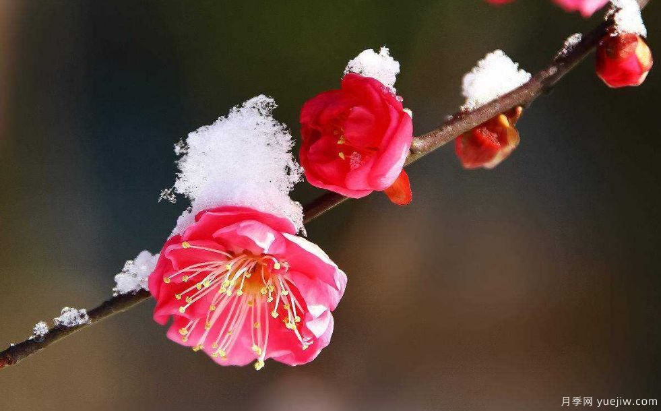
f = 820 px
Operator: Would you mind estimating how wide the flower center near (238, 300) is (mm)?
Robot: approx. 19 millimeters
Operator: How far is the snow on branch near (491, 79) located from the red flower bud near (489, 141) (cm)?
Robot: approx. 0.9 centimeters
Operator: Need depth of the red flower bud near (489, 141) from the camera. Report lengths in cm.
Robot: approx. 10.0 centimeters
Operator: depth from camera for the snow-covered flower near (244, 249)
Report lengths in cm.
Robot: approx. 10.8 centimeters
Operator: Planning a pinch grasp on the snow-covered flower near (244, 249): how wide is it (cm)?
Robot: approx. 2.1 centimeters
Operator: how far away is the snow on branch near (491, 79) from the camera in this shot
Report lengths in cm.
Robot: approx. 10.4 centimeters
